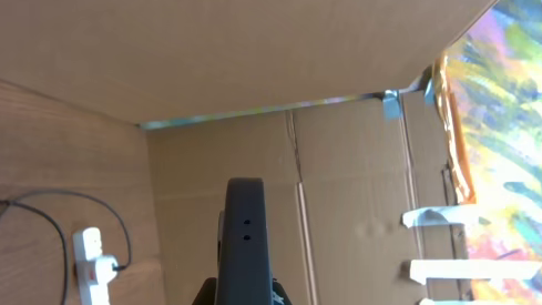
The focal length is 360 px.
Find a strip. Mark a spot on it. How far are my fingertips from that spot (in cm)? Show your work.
Where the fingertips would meet: pixel (245, 296), depth ≈ 9.5 cm
Strip: pixel (427, 268), depth ≈ 97.1 cm
Ahead = object depth - fingertip depth = 97.1 - 9.5 = 87.6 cm
Right of the fingertips ≈ 48.3 cm
Down from the fingertips ≈ 23.7 cm
Distance = sqrt(ahead^2 + right^2 + down^2) = sqrt(87.6^2 + 48.3^2 + 23.7^2) = 102.8 cm
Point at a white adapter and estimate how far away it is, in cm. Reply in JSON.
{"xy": [96, 264], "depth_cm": 66.7}
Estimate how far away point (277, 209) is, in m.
1.032
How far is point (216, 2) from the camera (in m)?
0.425
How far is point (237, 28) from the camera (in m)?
0.493
